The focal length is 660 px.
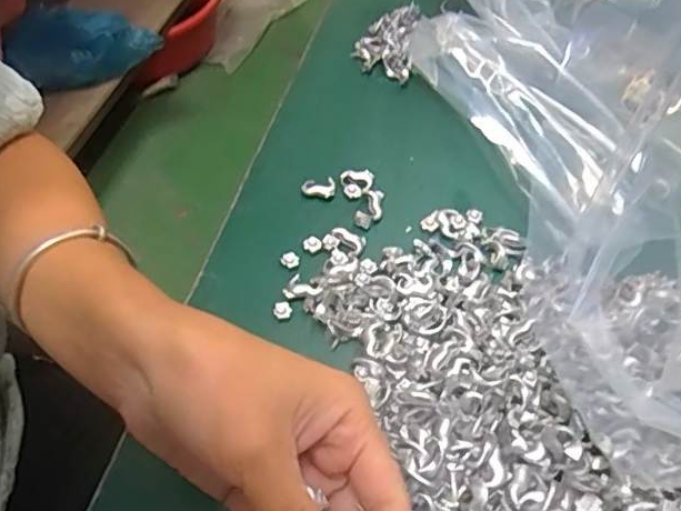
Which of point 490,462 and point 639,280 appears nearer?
point 490,462

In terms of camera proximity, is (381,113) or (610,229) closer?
(610,229)

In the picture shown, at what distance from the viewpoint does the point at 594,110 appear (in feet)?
1.228

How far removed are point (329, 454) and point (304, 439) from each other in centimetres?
1.3

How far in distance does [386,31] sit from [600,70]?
0.524ft

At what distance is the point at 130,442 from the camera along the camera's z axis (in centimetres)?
29.6

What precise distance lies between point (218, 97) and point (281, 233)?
4.067 ft

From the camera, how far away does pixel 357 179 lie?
39.8cm

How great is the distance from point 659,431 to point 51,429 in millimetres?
356

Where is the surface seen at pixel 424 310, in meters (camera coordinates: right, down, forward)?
(0.043, 0.028, 0.341)

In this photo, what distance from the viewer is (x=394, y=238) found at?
1.235 feet

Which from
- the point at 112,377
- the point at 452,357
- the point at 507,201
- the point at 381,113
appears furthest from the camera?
the point at 381,113

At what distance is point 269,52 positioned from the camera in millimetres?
1624

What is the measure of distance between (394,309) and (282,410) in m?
0.134

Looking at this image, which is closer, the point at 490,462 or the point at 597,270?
the point at 490,462

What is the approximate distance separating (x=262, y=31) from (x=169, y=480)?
1.598 m

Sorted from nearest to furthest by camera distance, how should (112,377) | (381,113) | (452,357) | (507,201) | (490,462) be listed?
(112,377) → (490,462) → (452,357) → (507,201) → (381,113)

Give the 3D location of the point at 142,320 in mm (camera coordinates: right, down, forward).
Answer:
(-70, 23, 230)

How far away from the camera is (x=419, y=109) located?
0.444 metres

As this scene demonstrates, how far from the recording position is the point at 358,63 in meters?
0.472

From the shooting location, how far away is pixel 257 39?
1669mm

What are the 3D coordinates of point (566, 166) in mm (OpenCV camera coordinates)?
(118, -47, 346)

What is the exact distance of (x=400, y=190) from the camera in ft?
1.309
